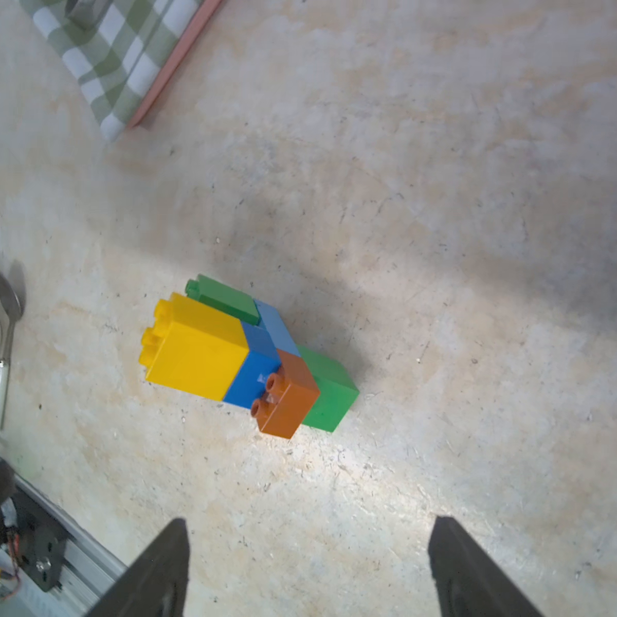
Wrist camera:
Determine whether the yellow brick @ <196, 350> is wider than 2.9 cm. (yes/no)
Yes
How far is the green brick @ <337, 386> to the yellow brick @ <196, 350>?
Approximately 8.3 cm
